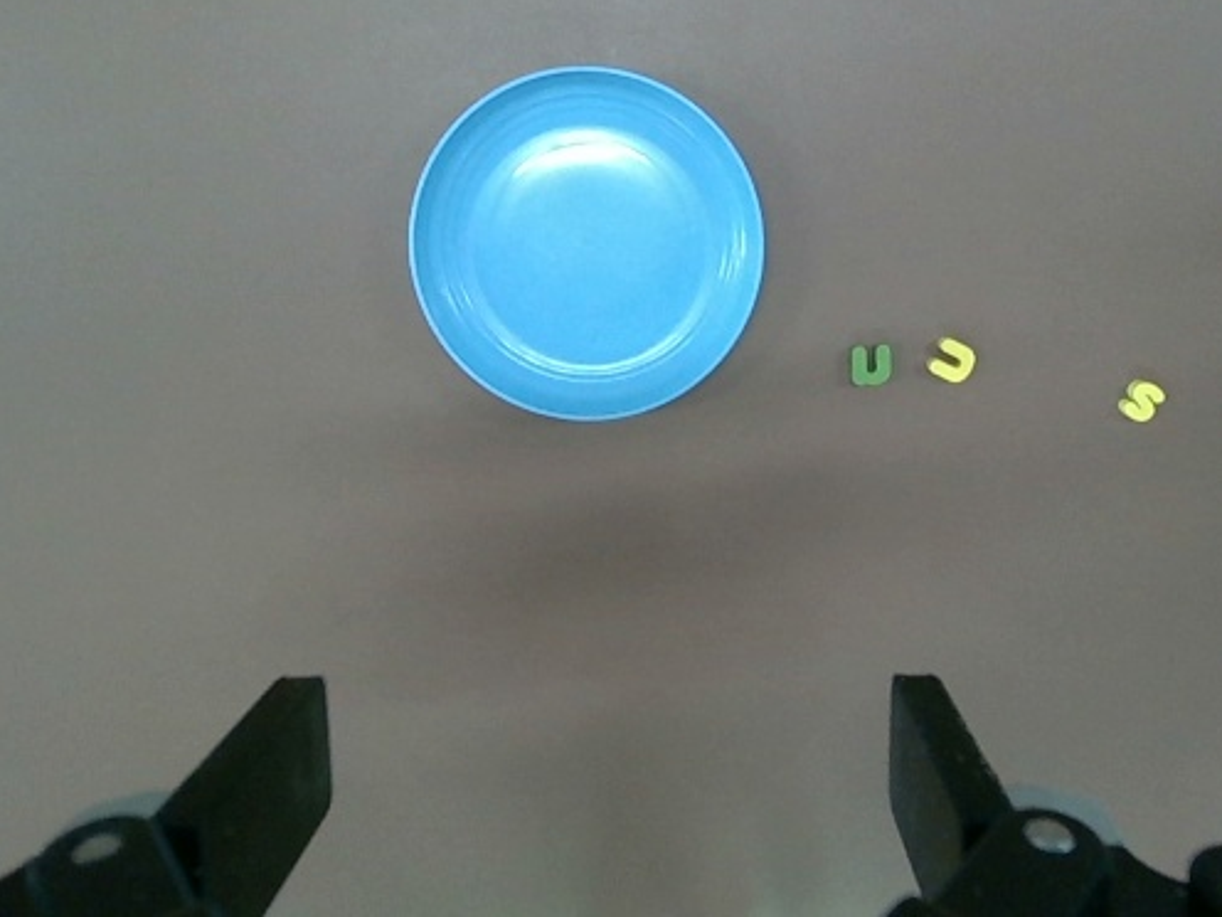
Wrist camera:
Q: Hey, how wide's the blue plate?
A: 20 cm
